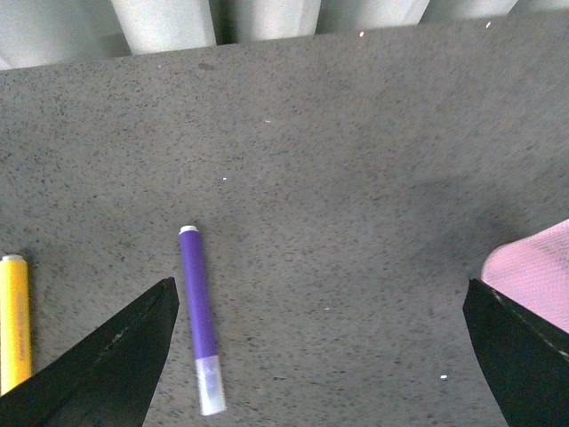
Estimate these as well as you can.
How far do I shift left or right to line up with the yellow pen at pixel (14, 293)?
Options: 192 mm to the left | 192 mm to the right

192 mm to the left

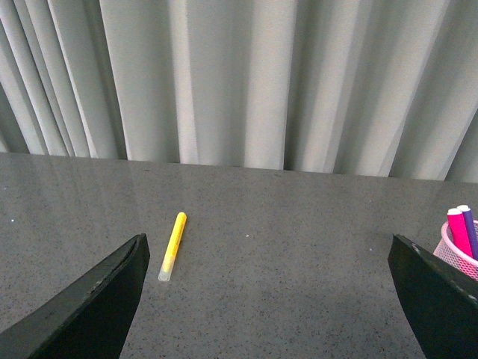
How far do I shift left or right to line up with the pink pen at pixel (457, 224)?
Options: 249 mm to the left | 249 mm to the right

249 mm to the right

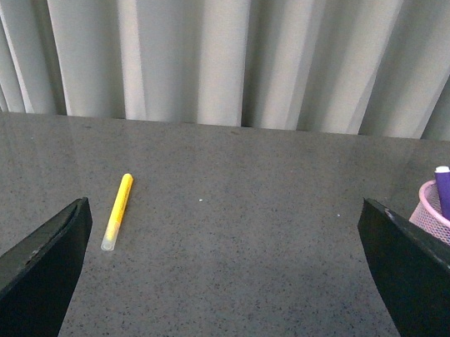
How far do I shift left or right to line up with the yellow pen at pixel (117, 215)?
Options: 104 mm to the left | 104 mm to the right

104 mm to the left

